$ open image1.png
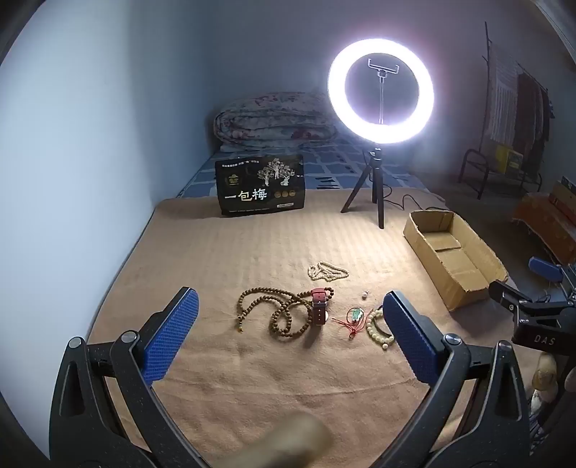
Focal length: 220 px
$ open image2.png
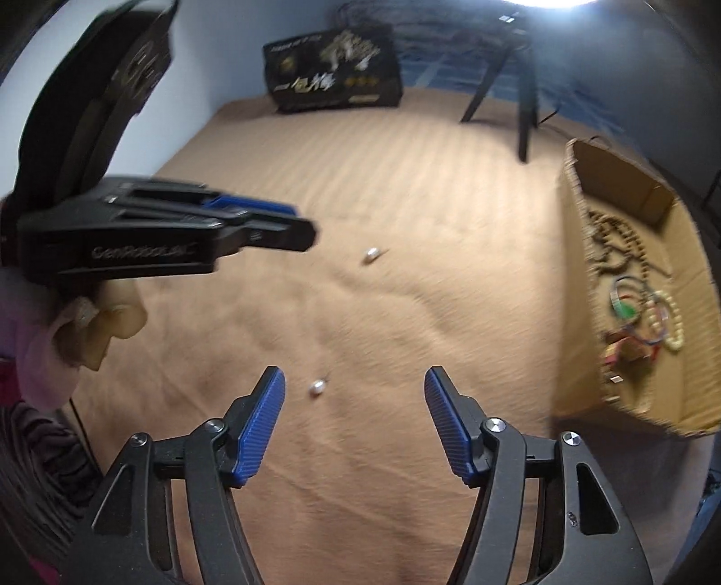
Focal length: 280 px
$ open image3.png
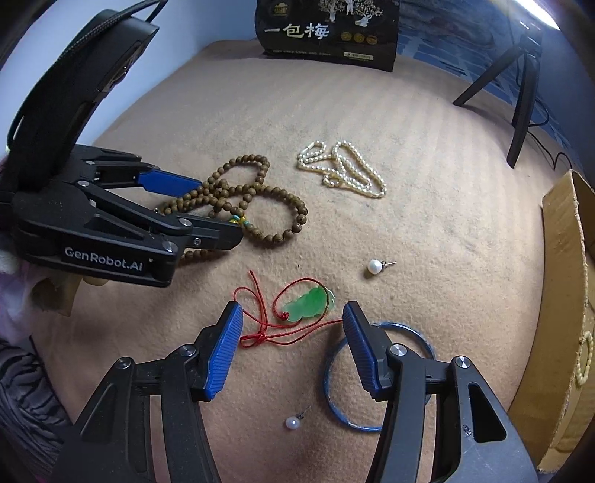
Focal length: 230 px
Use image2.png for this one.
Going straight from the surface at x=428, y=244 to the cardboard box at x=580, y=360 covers 5.7 inches.
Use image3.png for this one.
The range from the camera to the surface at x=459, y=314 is 4.5 inches.
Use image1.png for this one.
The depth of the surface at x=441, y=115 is 59.6 inches.
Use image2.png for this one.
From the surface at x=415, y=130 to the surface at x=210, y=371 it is 14.7 inches.
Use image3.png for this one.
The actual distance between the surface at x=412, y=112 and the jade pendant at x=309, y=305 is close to 9.4 inches.
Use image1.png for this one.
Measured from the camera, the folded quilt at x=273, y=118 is 44.4 inches away.
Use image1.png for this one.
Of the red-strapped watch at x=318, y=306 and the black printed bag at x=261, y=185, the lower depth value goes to the red-strapped watch.
